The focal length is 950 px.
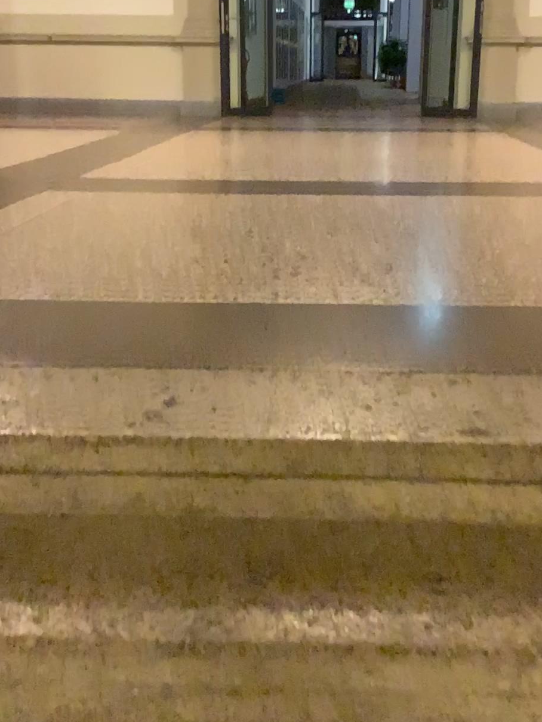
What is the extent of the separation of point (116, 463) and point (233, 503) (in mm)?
205

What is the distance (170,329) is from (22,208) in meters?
1.86

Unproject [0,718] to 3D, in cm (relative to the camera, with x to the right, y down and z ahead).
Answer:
(-38, 51, 139)

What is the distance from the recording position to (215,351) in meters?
2.02

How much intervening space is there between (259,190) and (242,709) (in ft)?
9.63

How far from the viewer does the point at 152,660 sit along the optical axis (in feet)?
4.34

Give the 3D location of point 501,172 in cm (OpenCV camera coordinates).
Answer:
(111, -91, 450)

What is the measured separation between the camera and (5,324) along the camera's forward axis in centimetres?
217

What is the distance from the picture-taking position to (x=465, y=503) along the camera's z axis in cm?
158

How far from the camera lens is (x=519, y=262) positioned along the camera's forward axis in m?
2.81

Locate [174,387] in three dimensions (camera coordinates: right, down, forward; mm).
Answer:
(-183, 50, 1828)

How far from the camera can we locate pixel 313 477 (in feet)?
5.19

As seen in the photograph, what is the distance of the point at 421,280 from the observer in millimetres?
2583

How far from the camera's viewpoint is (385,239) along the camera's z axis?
10.1 feet

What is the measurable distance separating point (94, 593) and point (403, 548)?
49cm

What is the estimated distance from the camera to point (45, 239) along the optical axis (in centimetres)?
315

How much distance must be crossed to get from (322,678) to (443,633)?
0.60 feet
